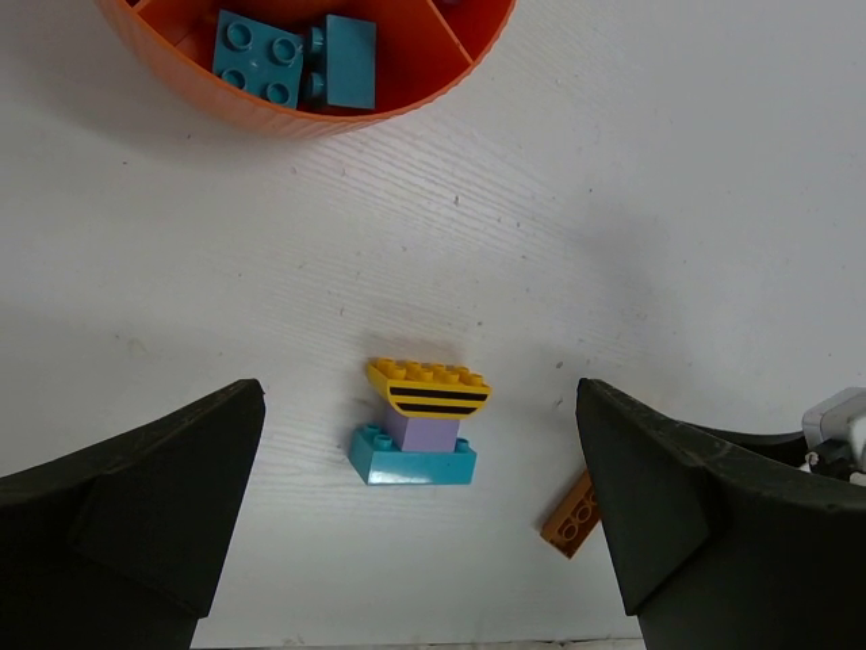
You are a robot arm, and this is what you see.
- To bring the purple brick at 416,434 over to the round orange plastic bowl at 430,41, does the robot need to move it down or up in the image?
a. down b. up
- b
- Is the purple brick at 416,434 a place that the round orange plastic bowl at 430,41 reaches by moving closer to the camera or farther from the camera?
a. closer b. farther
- b
